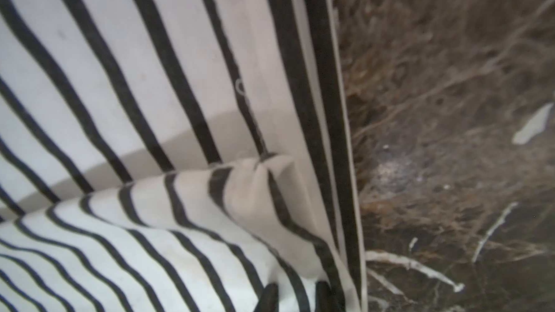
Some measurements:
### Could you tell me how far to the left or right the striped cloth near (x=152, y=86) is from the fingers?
Left: 4.3 centimeters.

